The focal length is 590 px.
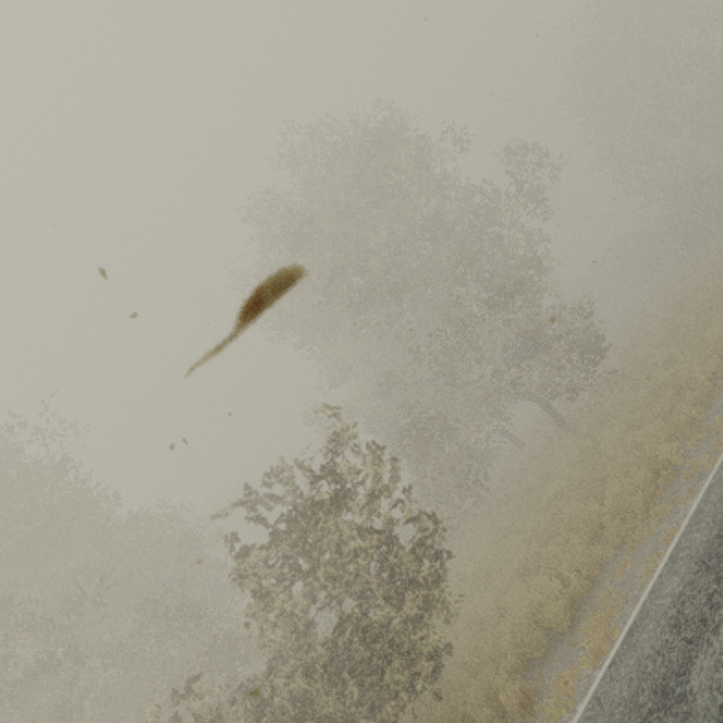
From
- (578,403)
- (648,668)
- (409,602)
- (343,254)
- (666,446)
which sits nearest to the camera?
(648,668)

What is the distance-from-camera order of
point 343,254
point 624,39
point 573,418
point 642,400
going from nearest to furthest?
1. point 642,400
2. point 343,254
3. point 573,418
4. point 624,39

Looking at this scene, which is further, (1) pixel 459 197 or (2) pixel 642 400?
(1) pixel 459 197

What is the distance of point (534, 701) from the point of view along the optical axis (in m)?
9.88

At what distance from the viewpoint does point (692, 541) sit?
899 cm

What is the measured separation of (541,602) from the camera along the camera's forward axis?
12.0m

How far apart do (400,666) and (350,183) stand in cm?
1847

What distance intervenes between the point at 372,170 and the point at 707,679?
69.1ft

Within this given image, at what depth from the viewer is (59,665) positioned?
16.7 meters

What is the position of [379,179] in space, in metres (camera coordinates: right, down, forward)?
(0.81, -7.99, 24.62)

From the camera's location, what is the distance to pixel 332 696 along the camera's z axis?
1236 cm

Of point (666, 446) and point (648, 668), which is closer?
point (648, 668)

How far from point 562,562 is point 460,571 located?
7744 mm

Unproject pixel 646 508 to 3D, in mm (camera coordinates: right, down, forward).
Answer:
(5514, 2733, 11919)

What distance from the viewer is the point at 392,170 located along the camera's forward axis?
81.4 ft

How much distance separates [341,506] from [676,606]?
5.54 metres

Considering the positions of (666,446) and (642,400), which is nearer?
(666,446)

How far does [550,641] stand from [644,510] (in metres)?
2.98

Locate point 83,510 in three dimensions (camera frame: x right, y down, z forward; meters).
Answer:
(-10.01, 5.17, 22.17)
